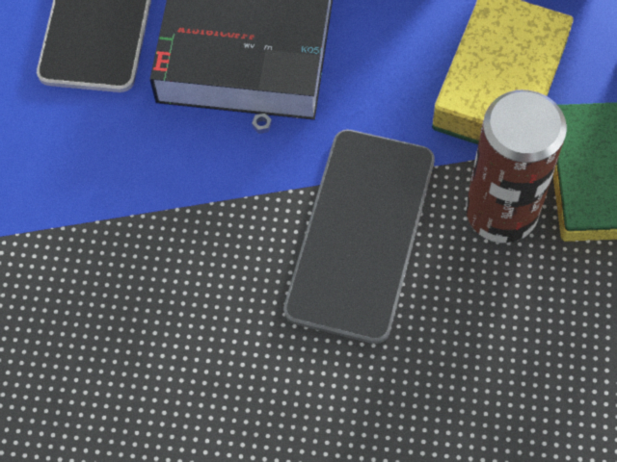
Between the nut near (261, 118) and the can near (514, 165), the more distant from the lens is the nut.
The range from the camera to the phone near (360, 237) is 0.94 m.
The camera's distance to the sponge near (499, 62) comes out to 0.97 m.
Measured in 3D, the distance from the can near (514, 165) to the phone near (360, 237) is 0.15 m.
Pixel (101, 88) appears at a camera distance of 1.00 m.
